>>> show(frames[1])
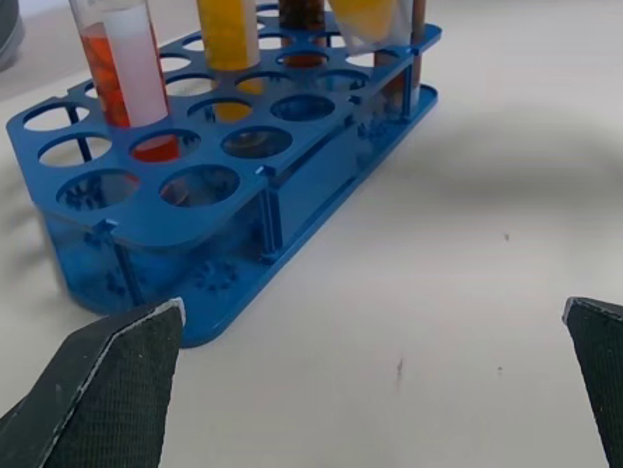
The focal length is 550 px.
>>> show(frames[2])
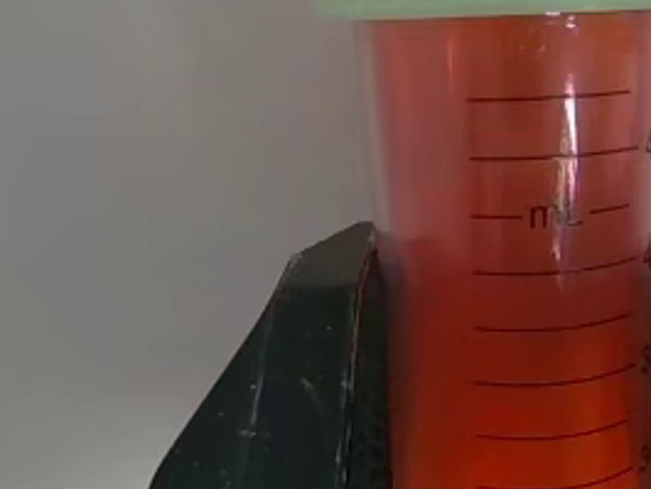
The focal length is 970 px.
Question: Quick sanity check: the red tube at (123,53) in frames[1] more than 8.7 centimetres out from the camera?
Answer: Yes

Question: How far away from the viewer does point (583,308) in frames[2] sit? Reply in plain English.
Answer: From the lens, point (583,308) in frames[2] is about 7.8 centimetres away.

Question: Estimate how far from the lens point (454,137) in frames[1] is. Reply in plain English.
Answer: Point (454,137) in frames[1] appears at a camera distance of 31.2 centimetres.

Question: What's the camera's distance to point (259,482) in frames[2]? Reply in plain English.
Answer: Looking through the camera, point (259,482) in frames[2] is about 6.4 centimetres away.

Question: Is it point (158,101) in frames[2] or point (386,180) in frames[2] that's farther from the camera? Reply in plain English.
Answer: Of point (158,101) in frames[2] and point (386,180) in frames[2], the more remote from the camera is point (158,101) in frames[2].

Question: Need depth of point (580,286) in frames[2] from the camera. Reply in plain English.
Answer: The camera sees point (580,286) in frames[2] at a depth of 7.7 centimetres.

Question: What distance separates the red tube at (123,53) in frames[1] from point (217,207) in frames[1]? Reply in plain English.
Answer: The 3D distance between the red tube at (123,53) in frames[1] and point (217,207) in frames[1] comes to 8.0 centimetres.

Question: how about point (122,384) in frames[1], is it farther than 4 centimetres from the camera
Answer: Yes

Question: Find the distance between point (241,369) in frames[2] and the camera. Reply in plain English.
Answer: Looking through the camera, point (241,369) in frames[2] is about 7.3 centimetres away.

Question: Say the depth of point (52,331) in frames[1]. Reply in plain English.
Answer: From the lens, point (52,331) in frames[1] is about 20.3 centimetres away.

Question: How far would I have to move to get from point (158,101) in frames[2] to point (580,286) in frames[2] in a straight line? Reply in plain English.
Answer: The Euclidean distance from point (158,101) in frames[2] to point (580,286) in frames[2] measures 5.2 centimetres.

